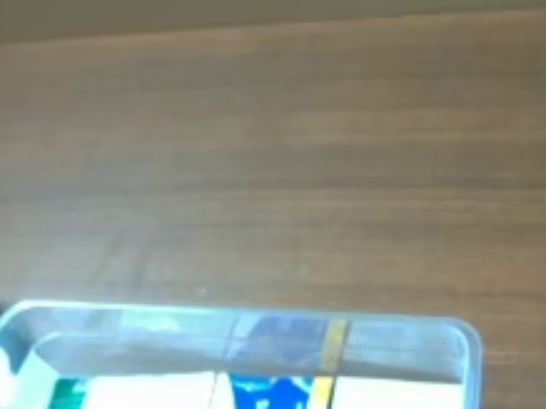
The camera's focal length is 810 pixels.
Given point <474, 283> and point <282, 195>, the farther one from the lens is point <282, 195>.
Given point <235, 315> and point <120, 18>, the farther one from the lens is point <120, 18>.
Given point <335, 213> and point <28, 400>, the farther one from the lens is point <335, 213>.
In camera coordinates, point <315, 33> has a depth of 0.831 m.
